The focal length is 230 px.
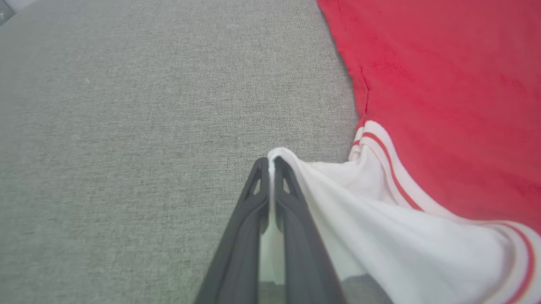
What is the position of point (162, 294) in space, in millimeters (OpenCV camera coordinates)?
(-51, 67, 109)

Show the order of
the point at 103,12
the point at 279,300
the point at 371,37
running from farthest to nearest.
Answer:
the point at 103,12 > the point at 371,37 > the point at 279,300

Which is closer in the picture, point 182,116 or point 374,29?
point 182,116

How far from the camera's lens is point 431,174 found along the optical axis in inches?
5.00

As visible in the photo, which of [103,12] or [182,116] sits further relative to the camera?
[103,12]

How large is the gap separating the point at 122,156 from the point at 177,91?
5.7cm

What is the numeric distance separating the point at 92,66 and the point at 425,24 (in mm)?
296

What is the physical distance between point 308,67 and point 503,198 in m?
0.147

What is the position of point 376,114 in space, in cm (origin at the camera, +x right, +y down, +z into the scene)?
(7.0, -2.5, 14.8)

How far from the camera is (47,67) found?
19.2cm

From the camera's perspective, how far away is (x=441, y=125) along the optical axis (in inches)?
5.70

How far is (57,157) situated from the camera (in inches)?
5.69

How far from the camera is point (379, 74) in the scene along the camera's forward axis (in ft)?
0.556

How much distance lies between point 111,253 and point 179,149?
0.064m

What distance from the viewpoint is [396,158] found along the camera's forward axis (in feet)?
0.438

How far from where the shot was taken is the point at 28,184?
13.7cm

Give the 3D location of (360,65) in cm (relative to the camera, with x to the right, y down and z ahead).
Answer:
(7.0, -6.8, 17.3)

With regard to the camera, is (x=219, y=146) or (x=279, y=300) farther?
(x=219, y=146)

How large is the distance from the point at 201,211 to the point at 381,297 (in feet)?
0.320

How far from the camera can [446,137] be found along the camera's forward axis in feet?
0.456

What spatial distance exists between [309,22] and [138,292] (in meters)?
0.234

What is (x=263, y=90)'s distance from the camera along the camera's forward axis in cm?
16.4

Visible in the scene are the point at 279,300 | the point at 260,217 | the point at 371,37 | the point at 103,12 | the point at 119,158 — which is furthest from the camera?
the point at 103,12
